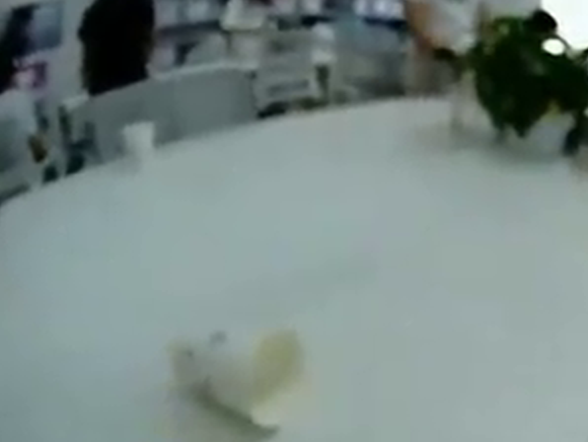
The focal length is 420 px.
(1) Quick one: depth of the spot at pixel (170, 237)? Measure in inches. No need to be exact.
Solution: about 23 in
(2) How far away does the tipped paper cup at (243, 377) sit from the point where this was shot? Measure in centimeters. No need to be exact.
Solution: about 27 cm
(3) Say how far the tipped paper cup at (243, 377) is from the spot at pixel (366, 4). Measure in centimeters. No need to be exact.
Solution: about 572 cm
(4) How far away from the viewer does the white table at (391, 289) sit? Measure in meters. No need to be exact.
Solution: about 0.43 m
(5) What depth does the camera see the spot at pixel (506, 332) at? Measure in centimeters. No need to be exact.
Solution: about 34 cm
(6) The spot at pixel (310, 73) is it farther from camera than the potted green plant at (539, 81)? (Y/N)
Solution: Y
